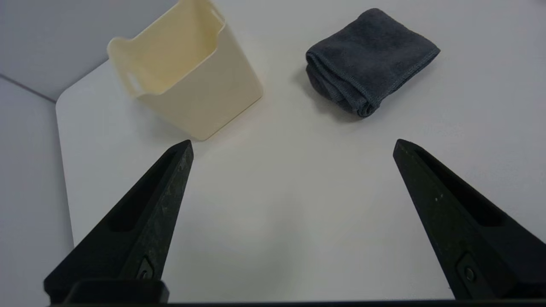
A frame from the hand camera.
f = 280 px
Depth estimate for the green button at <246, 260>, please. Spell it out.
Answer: Not found
Point to the box.
Answer: <205, 95>
Distance from the surface at <108, 192> to the surface at <183, 253>? Spell it out.
Answer: One hundred fifty-eight millimetres
